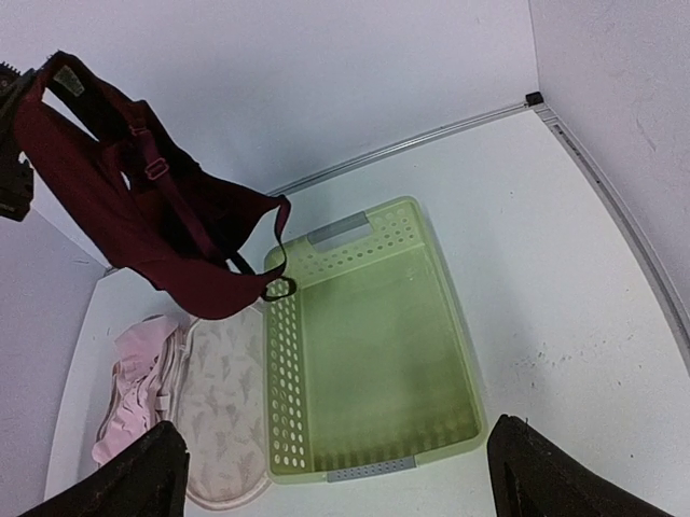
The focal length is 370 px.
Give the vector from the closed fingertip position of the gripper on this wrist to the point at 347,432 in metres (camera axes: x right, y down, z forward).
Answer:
(0.011, 0.142, 0.289)

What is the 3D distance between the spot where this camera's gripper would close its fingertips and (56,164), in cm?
22.1

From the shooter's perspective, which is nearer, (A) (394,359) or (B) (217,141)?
(A) (394,359)

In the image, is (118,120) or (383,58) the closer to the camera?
(118,120)

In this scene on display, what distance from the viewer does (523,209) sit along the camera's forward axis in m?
0.45

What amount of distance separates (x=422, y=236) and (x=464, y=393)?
0.21 meters

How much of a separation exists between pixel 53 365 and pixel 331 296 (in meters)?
0.72

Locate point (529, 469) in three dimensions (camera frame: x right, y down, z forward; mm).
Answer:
(48, 52, 73)

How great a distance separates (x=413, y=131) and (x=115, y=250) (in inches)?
22.41

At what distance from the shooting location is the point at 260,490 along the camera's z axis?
14.89 inches

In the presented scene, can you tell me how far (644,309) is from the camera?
0.30 metres

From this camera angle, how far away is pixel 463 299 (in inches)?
16.44

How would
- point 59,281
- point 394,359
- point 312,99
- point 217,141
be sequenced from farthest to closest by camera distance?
point 59,281, point 217,141, point 312,99, point 394,359

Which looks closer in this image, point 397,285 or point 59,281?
point 397,285

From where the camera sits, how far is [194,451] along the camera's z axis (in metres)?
0.44

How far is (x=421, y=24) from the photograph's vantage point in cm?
48.9

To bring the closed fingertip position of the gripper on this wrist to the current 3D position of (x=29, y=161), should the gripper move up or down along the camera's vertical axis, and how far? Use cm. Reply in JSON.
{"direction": "up", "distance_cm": 11.2}

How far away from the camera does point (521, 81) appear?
55.8 cm

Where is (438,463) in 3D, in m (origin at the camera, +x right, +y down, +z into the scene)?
(0.101, 0.205, 0.324)

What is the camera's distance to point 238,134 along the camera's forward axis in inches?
25.21

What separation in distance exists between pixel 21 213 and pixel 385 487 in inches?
16.28

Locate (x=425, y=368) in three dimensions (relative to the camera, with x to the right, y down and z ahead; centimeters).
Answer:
(9.6, 12.0, 38.7)

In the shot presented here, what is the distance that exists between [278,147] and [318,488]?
567 mm

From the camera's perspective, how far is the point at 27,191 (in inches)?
8.26

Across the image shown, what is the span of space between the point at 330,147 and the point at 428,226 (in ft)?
0.91

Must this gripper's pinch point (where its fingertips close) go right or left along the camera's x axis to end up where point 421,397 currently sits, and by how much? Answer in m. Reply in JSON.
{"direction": "right", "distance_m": 0.089}

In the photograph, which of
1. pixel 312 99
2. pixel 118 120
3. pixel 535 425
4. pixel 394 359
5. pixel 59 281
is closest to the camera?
pixel 118 120
